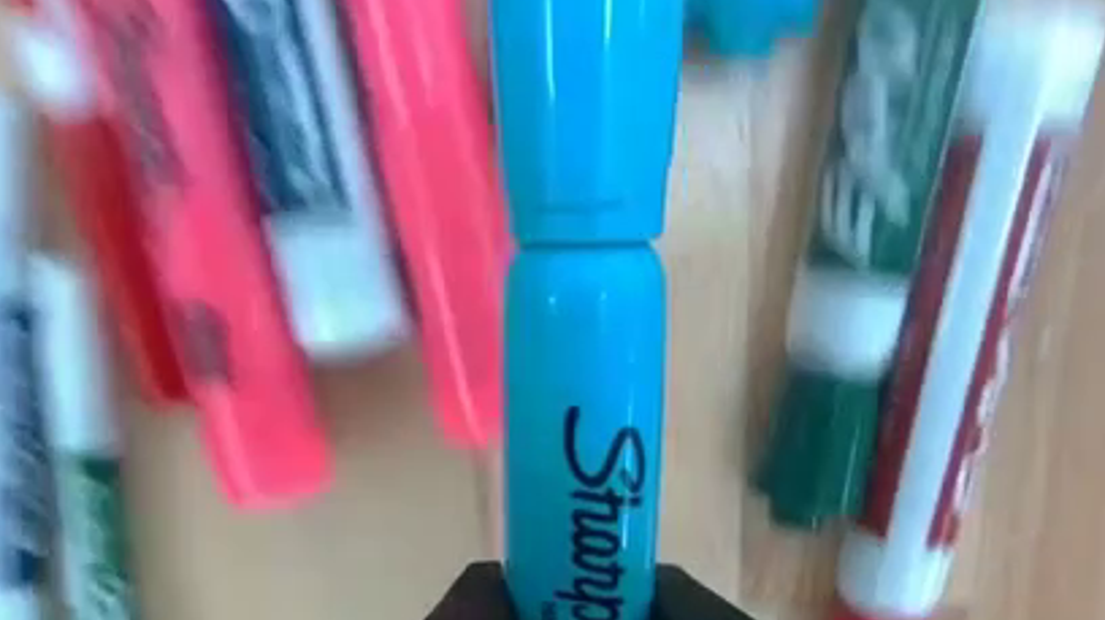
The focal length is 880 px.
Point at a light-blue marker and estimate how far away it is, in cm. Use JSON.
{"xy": [586, 304], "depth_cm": 8.3}
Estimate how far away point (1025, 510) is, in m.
0.16
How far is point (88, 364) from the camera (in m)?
0.14
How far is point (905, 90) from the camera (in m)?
0.12
